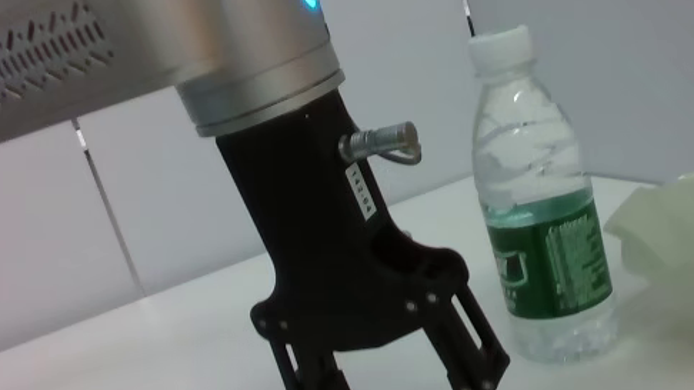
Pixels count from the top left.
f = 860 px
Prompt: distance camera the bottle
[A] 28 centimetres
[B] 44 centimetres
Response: B

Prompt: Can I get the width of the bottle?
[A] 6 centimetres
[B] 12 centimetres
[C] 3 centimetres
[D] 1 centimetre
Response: A

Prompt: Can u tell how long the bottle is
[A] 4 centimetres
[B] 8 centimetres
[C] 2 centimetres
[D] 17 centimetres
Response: D

